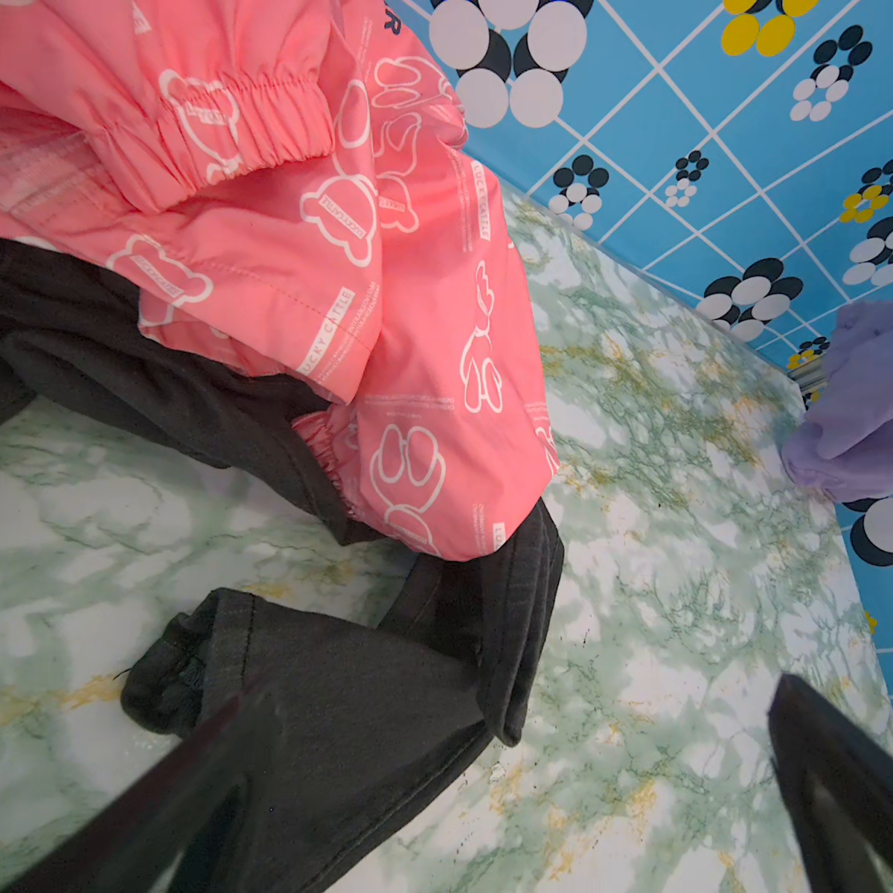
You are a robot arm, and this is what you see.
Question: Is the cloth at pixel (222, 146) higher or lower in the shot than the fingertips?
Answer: Higher

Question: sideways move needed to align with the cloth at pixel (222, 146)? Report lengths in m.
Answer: 0.106 m left

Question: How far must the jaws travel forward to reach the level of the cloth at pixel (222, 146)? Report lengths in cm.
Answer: About 14.1 cm

